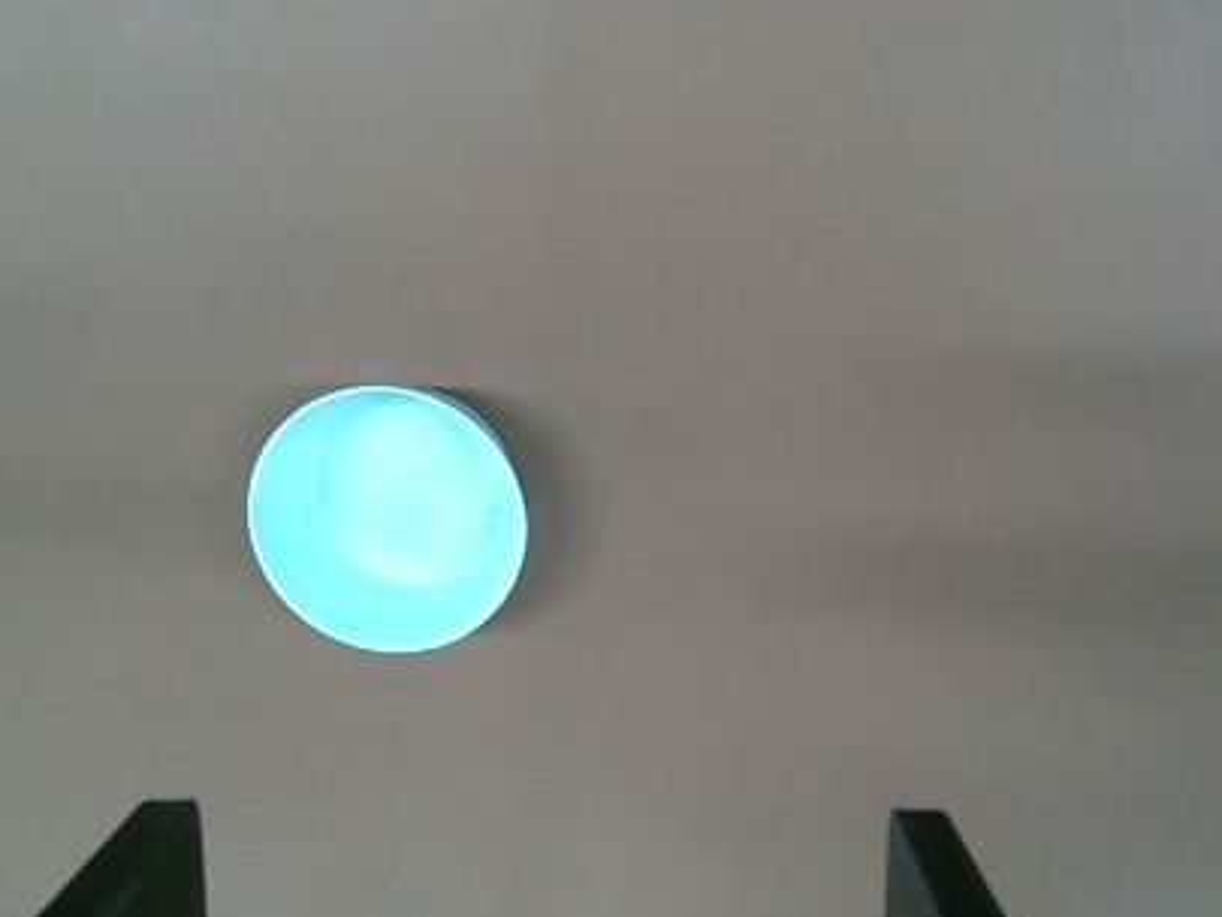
In the real world, how wide is the light blue bowl? Round it. Spell it out.
twelve centimetres
